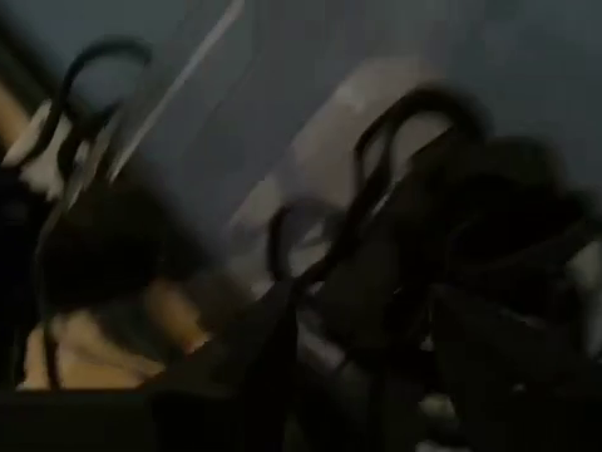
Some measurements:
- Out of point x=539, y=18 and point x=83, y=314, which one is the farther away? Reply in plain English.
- Point x=83, y=314 is further away.
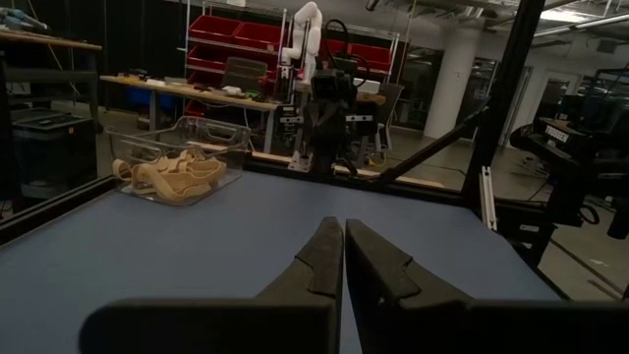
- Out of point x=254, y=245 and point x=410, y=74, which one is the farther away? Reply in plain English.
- Point x=410, y=74 is further away.
